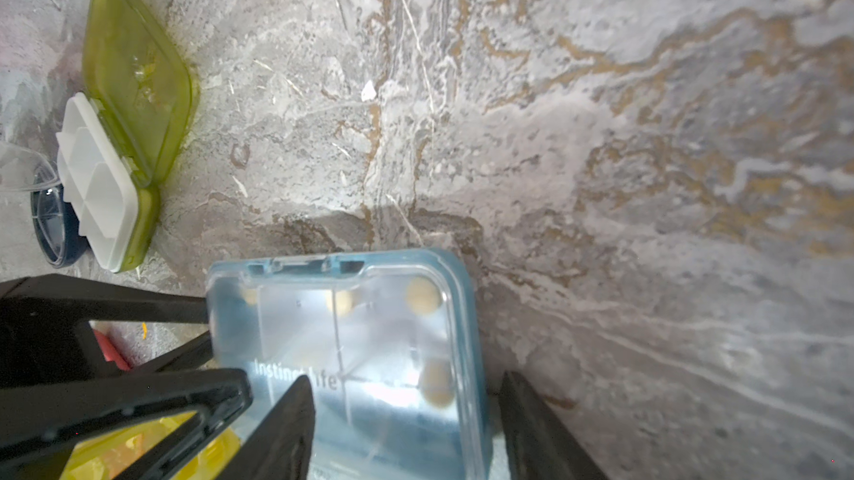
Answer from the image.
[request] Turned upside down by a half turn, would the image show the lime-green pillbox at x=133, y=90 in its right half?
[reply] yes
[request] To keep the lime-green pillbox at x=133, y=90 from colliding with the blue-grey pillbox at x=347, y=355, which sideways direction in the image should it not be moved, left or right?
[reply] right
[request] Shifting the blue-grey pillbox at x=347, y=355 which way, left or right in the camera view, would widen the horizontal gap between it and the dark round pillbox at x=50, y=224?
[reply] right
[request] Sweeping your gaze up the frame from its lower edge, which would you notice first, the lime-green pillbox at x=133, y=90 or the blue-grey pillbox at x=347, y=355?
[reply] the blue-grey pillbox
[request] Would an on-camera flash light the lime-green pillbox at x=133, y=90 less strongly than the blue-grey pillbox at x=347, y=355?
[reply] yes
